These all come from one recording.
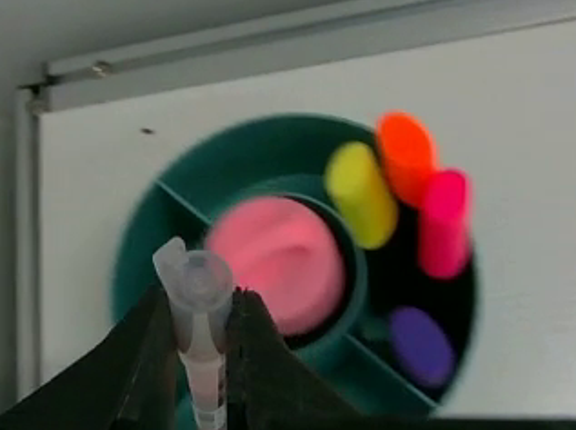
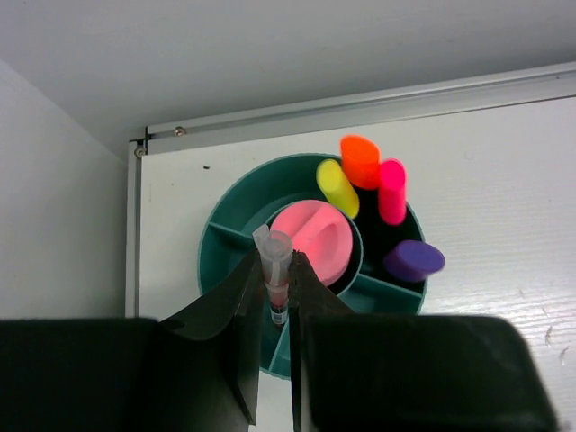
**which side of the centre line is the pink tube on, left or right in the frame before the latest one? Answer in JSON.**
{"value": "right"}

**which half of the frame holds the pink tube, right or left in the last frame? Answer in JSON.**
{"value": "right"}

